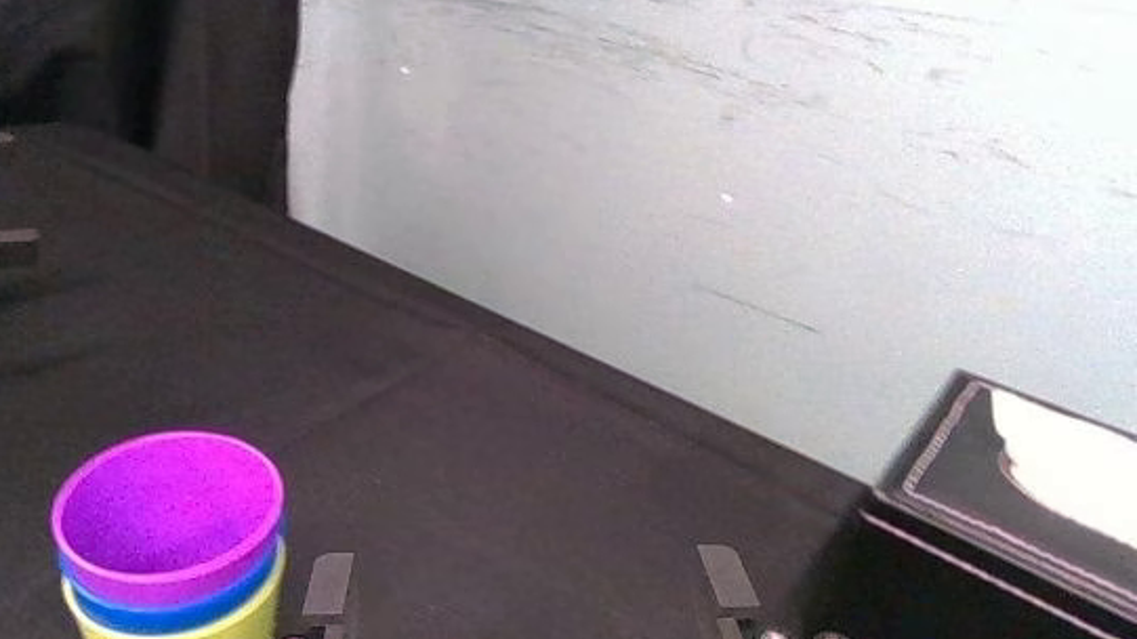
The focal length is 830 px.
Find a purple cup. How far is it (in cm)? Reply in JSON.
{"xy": [167, 516], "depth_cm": 27.3}
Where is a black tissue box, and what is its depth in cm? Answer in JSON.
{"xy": [990, 606], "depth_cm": 27.4}
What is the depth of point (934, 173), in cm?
61.0
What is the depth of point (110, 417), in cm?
44.0
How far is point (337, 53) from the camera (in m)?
0.989
